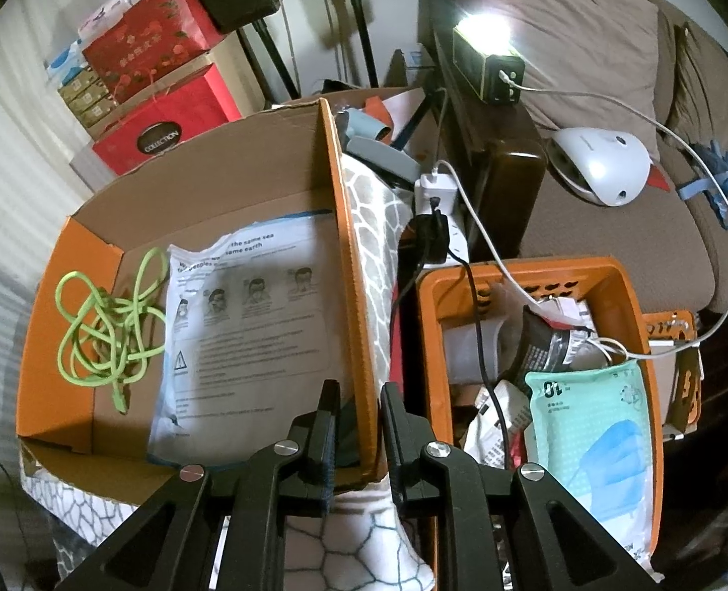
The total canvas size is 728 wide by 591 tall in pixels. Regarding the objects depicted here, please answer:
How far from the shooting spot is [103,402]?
20.9 centimetres

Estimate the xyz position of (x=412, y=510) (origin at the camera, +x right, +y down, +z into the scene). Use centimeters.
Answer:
(1.3, 5.4, 6.4)

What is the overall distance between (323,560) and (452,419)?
169mm

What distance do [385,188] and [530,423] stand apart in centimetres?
26.1

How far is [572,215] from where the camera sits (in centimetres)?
42.6

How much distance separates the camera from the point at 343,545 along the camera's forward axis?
143 millimetres

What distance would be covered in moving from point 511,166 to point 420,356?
234 millimetres

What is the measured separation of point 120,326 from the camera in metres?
0.219

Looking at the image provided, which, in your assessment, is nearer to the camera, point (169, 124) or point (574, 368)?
point (574, 368)

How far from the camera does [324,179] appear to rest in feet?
0.867

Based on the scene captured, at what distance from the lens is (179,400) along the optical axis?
0.616 feet

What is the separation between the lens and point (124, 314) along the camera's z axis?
0.231m

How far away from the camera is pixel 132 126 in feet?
1.415

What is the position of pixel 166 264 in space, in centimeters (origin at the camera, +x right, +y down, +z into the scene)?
(-19.8, -3.3, 26.6)

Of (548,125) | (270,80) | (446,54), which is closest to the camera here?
(446,54)

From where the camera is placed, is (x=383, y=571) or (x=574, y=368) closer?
(x=383, y=571)

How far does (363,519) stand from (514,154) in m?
0.362
